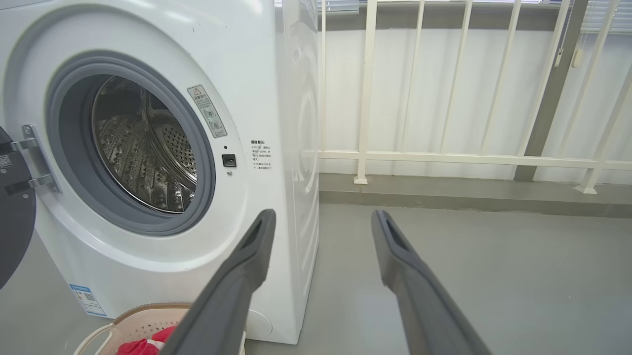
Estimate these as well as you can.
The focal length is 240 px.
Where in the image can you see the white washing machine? (x=276, y=99)
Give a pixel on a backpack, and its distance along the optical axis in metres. Can't see any backpack
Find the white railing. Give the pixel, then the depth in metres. (x=444, y=158), 1.242 m
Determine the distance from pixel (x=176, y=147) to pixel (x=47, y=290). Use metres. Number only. 0.642
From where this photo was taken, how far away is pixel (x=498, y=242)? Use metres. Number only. 0.958
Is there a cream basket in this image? Yes
